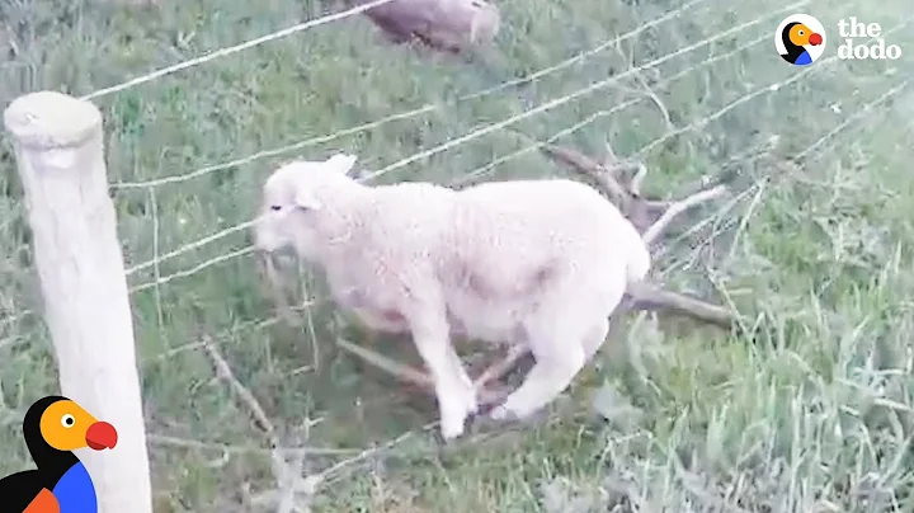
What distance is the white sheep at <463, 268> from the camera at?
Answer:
I'd say 389.8 cm.
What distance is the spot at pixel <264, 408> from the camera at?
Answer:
I'd say 391.2 cm.
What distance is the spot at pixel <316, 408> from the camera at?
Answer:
I'd say 393.4 cm.
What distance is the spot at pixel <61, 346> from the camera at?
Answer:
I'd say 381.4 cm.
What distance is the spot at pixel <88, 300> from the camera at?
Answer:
I'd say 377.9 cm.
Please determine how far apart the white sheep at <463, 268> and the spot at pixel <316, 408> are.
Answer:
About 40.7 cm, straight-line.
